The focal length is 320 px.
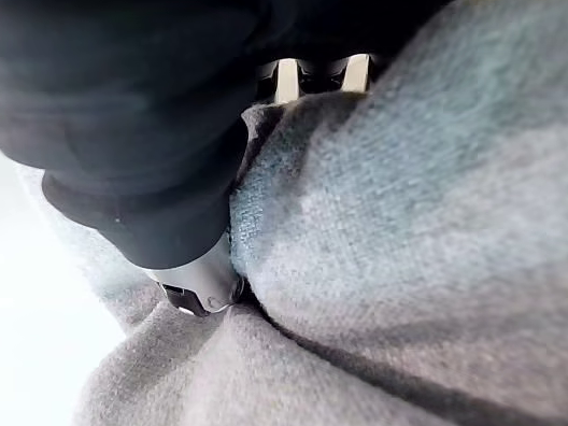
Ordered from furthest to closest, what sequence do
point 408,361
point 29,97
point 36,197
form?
point 36,197
point 408,361
point 29,97

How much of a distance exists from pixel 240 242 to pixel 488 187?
0.055m

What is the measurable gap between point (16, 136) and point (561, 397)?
0.093 m

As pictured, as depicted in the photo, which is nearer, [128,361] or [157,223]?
[157,223]

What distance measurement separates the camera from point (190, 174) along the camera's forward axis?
0.062 metres

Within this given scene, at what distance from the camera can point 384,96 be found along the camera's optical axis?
0.061 m

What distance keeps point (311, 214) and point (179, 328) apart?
0.207 ft

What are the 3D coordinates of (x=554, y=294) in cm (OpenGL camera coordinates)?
(3.9, -1.2, -4.9)

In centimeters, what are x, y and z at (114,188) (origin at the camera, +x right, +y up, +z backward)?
(-3.1, 0.4, -5.8)

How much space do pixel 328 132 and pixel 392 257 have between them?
0.029 meters

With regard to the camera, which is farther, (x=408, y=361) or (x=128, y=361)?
(x=128, y=361)

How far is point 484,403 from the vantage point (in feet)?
0.181

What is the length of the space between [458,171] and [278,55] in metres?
0.047

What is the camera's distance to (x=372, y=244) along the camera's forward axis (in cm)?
6.4

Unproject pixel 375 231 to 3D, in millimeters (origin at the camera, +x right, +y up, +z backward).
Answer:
(18, -4, -64)

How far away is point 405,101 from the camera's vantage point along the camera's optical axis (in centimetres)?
5.8

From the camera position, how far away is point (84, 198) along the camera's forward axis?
0.061 m

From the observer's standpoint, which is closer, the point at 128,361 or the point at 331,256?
the point at 331,256

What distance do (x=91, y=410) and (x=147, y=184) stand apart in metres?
0.075

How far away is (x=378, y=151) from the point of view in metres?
0.062

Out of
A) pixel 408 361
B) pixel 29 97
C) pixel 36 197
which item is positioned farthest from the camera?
pixel 36 197

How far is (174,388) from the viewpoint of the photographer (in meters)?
0.089

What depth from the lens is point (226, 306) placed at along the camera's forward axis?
101 mm
